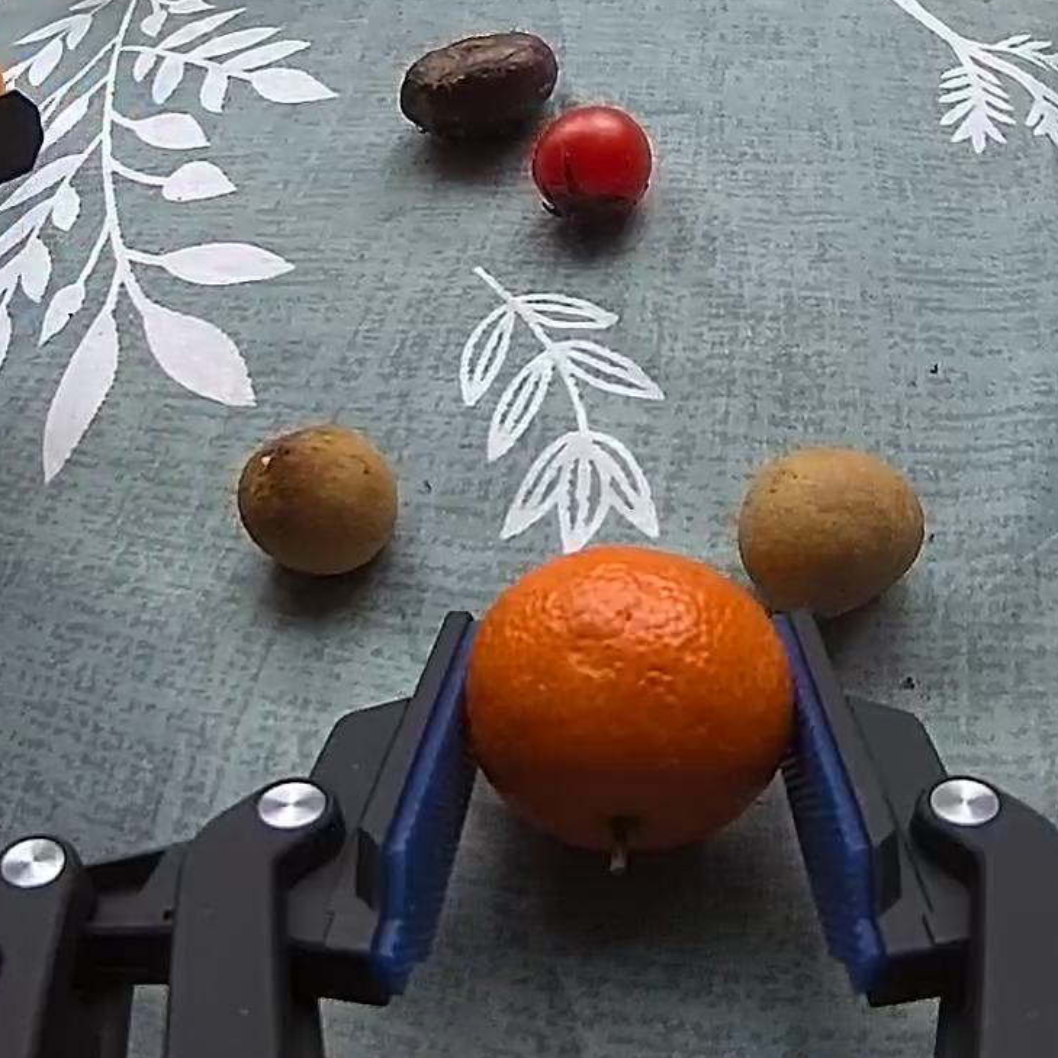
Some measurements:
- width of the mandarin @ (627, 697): 4 cm.
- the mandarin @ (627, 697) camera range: 9 cm.
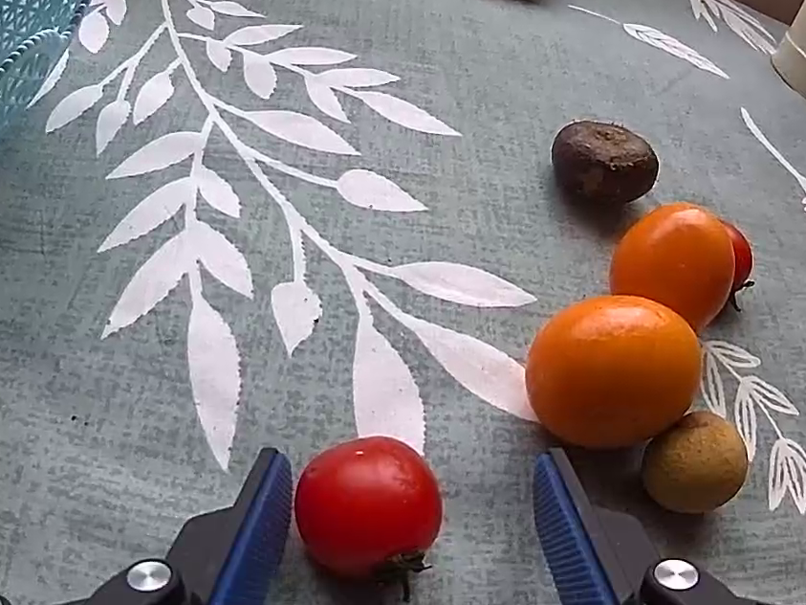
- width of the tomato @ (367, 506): 3 cm.
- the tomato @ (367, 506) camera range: 10 cm.
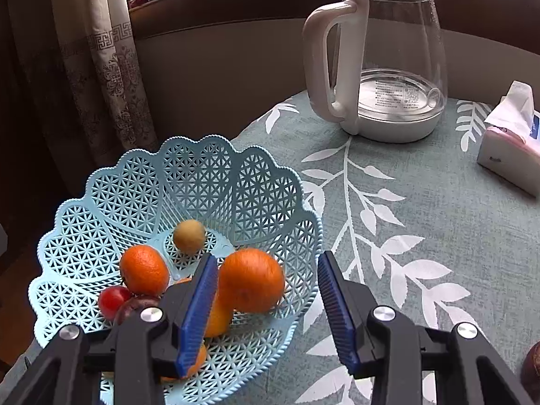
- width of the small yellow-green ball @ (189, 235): 3 cm.
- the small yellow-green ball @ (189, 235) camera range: 21 cm.
